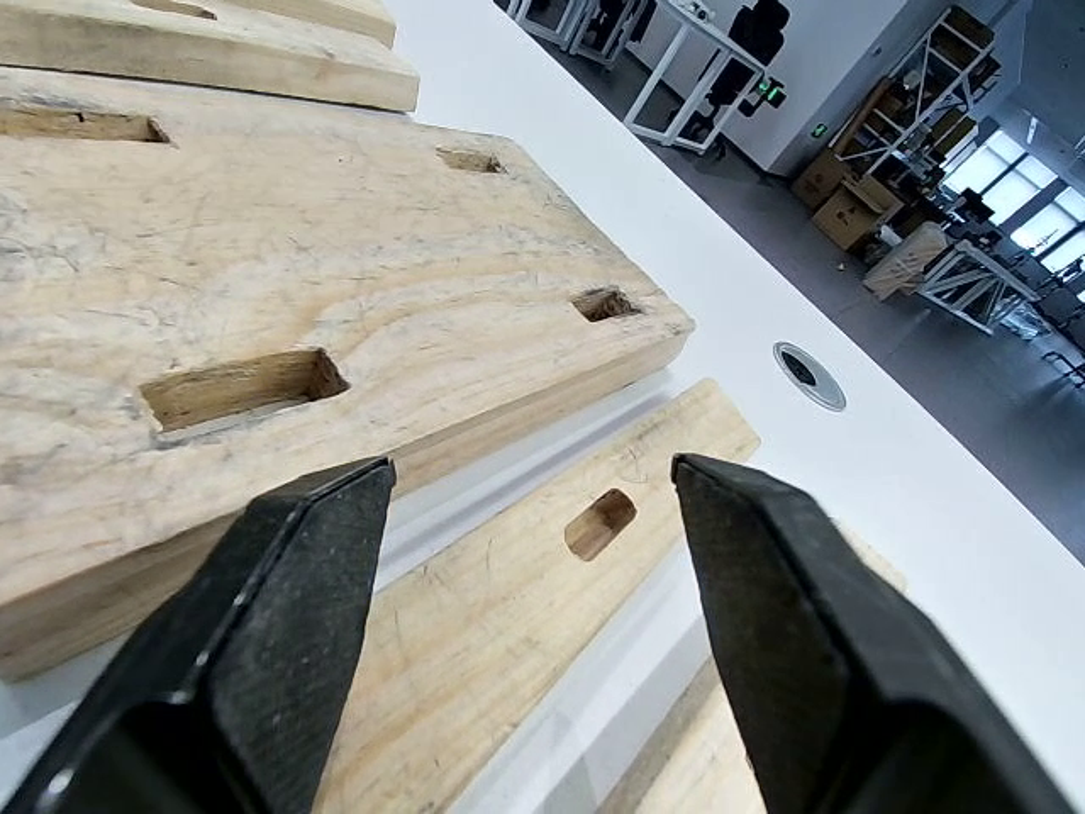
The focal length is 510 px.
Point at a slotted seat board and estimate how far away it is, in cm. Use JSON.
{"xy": [307, 273], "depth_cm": 13.0}
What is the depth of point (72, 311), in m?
0.096
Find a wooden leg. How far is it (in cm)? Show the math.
Location: (494, 619)
Edges: (453, 545), (578, 652)
Size in pixels = √((578 − 453)² + (652 − 545)²) = 165 px
Real size ≈ 3.6 cm
Distance = focal length × real size / size in pixels = 510 × 3.6 / 165 = 11.1 cm
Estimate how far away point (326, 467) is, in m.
0.101
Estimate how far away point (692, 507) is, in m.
0.097
